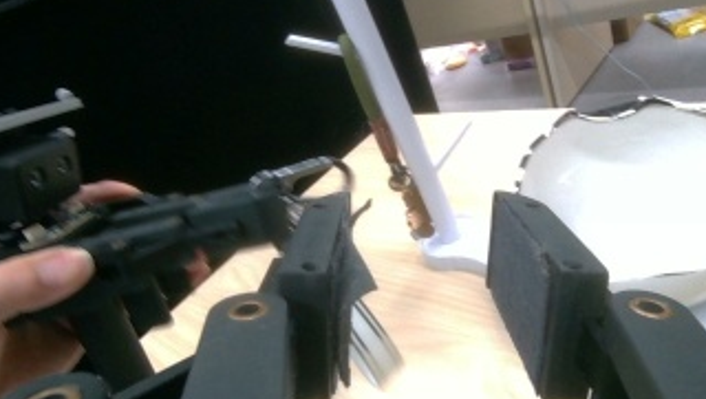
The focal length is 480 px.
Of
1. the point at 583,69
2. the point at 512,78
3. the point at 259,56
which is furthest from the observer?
the point at 512,78

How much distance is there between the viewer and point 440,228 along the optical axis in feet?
1.320

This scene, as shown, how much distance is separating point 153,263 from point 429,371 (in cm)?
20.7

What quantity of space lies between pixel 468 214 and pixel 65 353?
1.035 feet

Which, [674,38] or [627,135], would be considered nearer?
[627,135]

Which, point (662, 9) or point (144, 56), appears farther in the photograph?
point (662, 9)

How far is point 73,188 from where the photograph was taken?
24.5cm

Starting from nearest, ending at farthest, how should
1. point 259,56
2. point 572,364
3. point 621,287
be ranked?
point 572,364 < point 621,287 < point 259,56

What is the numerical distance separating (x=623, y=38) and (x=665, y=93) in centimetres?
58.1

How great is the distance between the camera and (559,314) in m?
0.073

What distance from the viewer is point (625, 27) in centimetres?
205.1

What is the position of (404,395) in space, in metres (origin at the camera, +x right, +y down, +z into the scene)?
(0.035, 0.133, 0.321)

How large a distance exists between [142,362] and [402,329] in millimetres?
187

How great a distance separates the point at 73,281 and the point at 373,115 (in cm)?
22.7

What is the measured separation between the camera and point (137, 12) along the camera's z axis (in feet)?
3.306

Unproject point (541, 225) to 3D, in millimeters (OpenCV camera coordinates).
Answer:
(34, 5, 85)

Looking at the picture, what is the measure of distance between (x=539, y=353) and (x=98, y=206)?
0.236 m

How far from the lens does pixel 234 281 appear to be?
0.523 meters

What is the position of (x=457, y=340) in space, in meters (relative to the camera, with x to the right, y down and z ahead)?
(0.076, 0.101, 0.339)

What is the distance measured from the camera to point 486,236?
1.302 feet

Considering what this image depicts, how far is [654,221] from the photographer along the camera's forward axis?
0.296 meters

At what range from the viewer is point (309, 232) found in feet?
0.284

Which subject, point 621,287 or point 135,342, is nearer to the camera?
point 621,287
